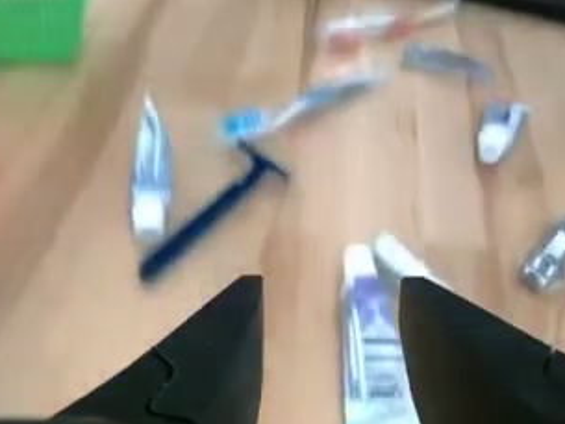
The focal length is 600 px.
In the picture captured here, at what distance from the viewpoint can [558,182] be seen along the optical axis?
1.407ft

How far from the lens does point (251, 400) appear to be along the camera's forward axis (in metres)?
0.092

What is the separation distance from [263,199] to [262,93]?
11.1cm

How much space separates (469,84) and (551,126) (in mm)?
74

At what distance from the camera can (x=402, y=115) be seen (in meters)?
0.453

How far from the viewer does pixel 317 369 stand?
11.48 inches

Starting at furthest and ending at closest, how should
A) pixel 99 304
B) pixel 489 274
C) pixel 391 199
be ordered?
pixel 391 199 → pixel 489 274 → pixel 99 304

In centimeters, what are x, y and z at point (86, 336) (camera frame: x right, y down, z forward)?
(-9.2, 5.8, 28.2)

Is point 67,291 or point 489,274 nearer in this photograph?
point 67,291

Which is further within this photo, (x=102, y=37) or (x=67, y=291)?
(x=102, y=37)

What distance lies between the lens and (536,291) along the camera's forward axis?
35.3 cm

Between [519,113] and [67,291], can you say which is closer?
[67,291]

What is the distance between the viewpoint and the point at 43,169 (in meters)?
0.351

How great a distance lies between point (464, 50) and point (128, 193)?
34.8 centimetres

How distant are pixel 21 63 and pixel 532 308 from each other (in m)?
0.371

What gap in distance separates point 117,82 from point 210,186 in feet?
0.390

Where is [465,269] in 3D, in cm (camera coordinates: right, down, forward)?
(10.8, 3.4, 35.4)

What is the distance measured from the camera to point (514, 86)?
514 millimetres

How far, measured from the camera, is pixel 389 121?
446 mm

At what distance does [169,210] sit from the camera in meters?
0.347

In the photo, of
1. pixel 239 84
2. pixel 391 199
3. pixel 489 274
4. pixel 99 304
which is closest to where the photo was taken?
pixel 99 304

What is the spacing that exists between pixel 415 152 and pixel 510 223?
0.081 metres

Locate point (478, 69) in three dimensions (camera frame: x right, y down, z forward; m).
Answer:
(0.169, -0.123, 0.515)
